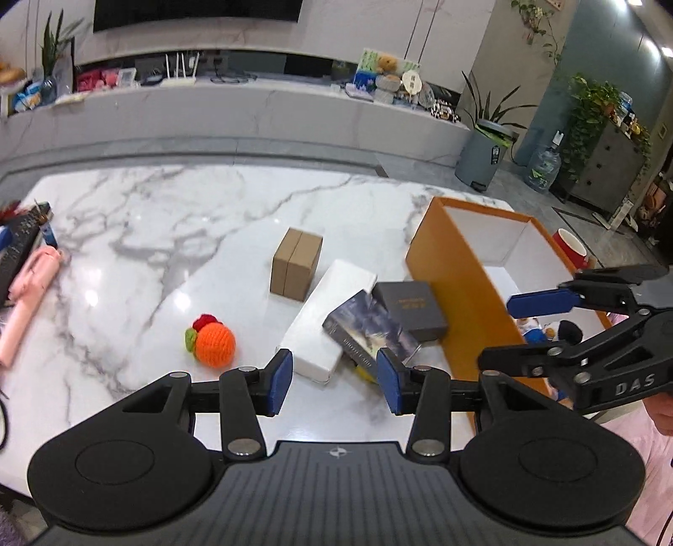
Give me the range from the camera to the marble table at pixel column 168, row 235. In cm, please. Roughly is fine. Roughly 38 cm from the viewpoint.
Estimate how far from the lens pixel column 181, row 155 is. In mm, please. Pixel column 181, row 155 sits about 1301 mm away.
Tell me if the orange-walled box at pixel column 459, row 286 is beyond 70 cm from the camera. No.
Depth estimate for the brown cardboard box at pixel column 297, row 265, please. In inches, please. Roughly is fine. I'd say 13 in.
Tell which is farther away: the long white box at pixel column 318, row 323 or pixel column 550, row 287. Pixel column 550, row 287 is farther.
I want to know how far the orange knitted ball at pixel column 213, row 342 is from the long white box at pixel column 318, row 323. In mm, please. 105 mm
